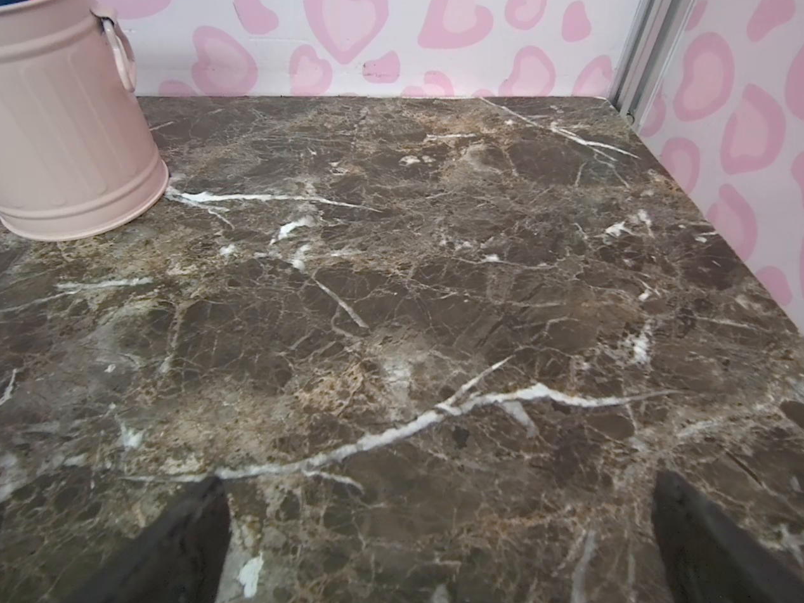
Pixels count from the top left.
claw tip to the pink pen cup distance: 25.2 centimeters
